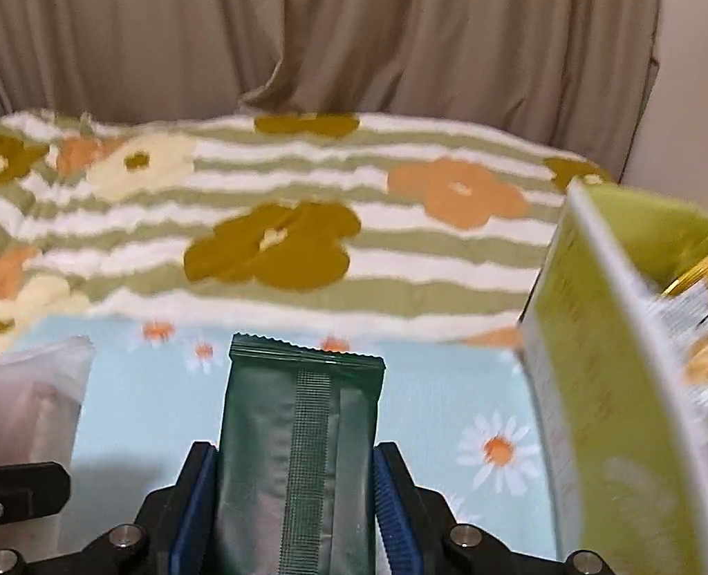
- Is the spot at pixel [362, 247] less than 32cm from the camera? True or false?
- false
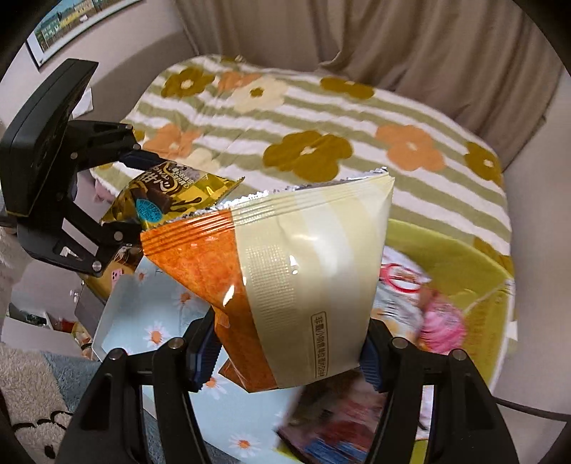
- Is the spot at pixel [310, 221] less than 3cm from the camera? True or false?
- false
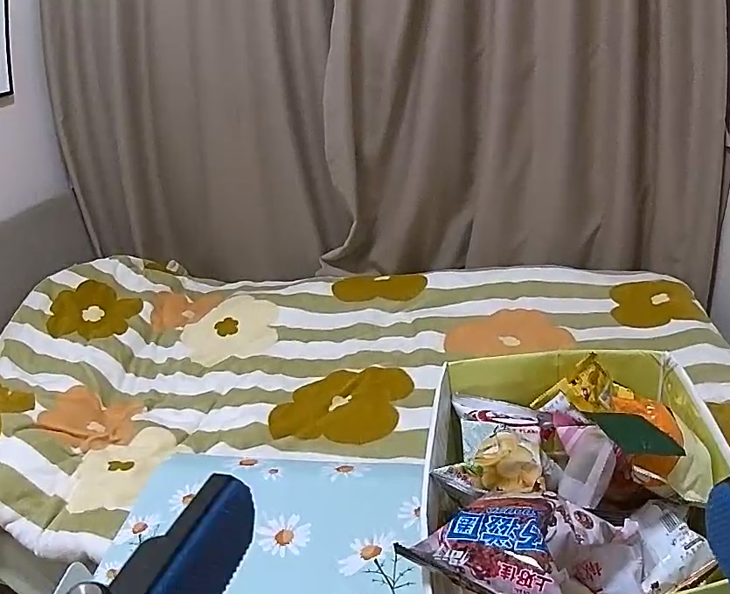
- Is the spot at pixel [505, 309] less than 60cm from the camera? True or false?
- false
